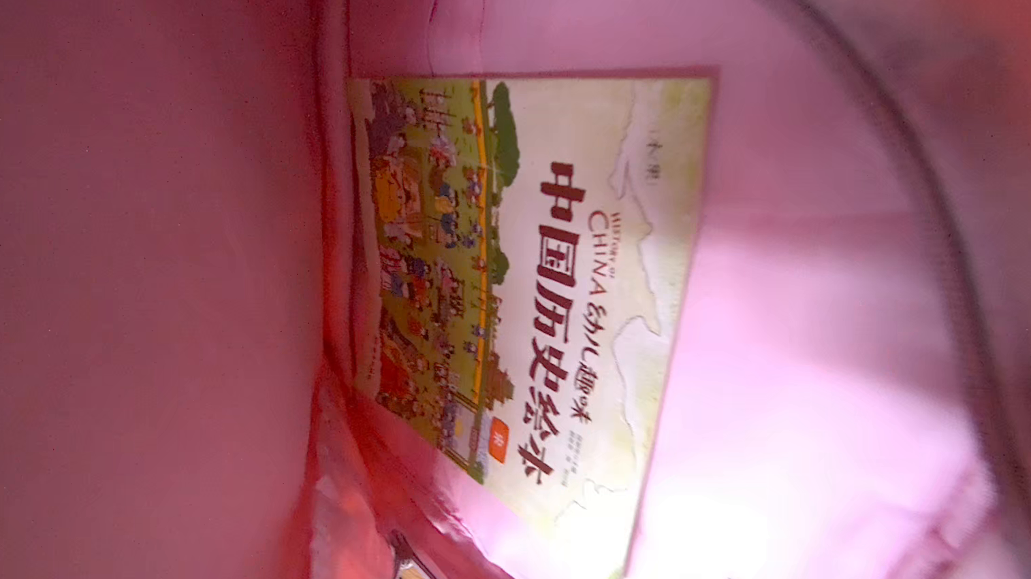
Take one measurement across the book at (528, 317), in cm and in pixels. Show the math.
True size: about 17.1 cm
Edge pixels: (527, 523), (530, 78)
Size in the image = sqrt((530 - 527)^2 + (523 - 78)^2) = 445 px
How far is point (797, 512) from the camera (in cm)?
13.1
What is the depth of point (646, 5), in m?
0.117
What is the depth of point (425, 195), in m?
0.201
